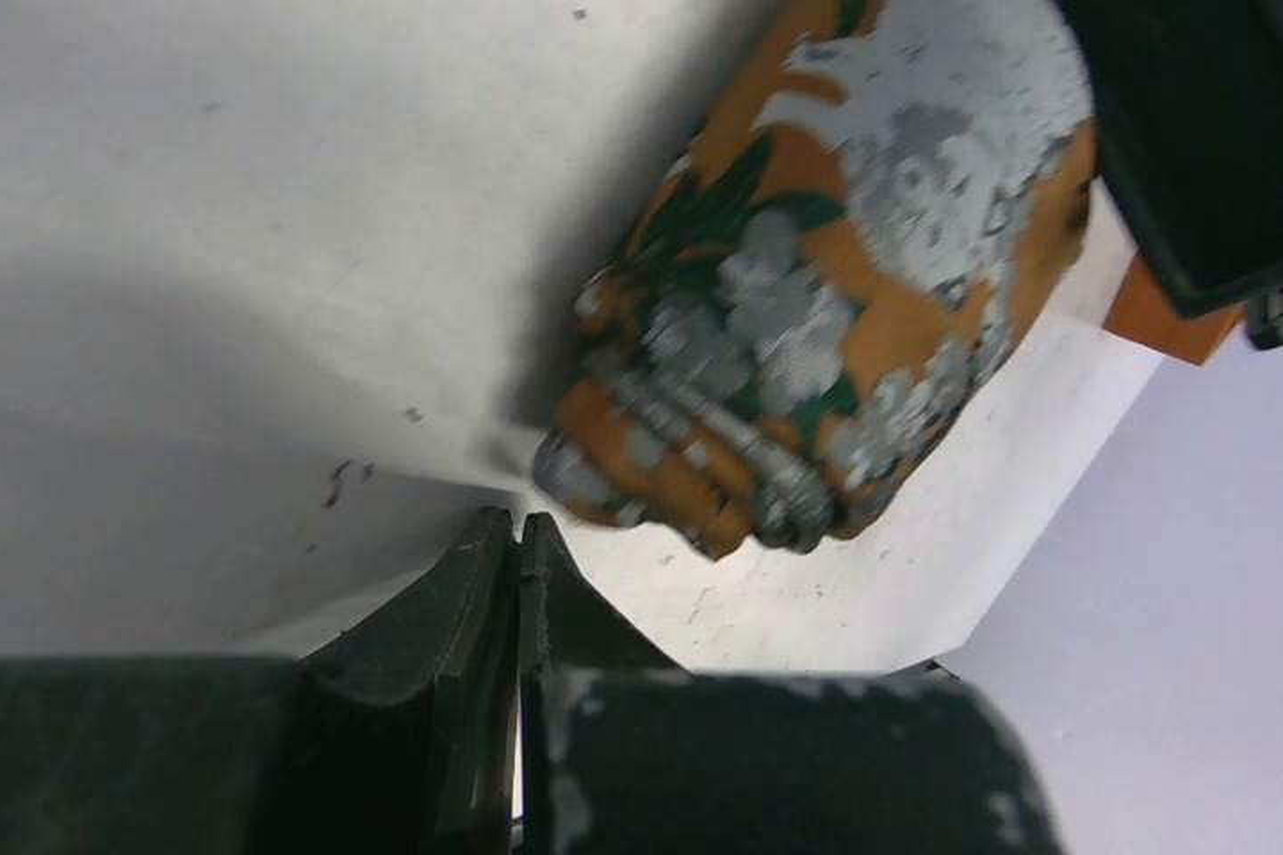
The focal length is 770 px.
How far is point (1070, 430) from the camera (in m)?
0.513
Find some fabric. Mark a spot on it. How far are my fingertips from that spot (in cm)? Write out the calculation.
Where the fingertips would meet: at (517, 525), depth ≈ 14.9 cm
Fabric: at (818, 293), depth ≈ 10.9 cm
Forward = object depth − fingertip depth = 10.9 − 14.9 = -4.0 cm
Right of the fingertips ≈ 4.4 cm
Down from the fingertips ≈ -3.7 cm
Straight-line distance = √(forward² + right² + down²) = √((-4.0)² + 4.4² + (-3.7)²) = 7.0 cm
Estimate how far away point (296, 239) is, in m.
0.096
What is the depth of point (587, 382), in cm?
12.8
